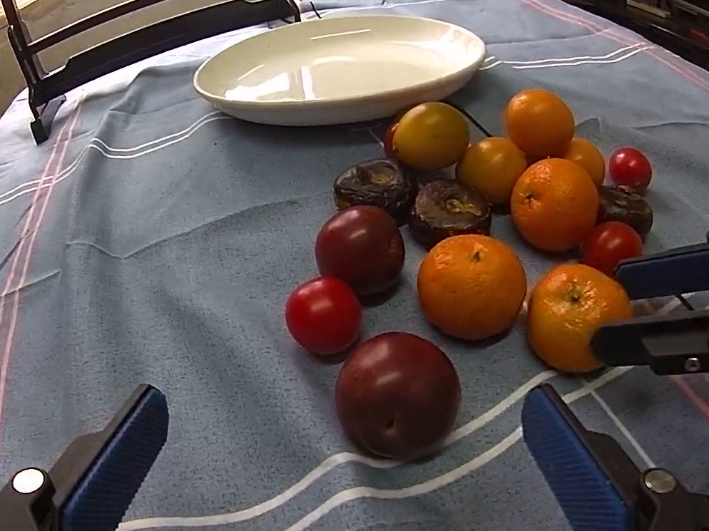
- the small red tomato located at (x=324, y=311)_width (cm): 3
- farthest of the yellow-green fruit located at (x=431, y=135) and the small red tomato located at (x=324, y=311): yellow-green fruit
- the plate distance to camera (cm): 39
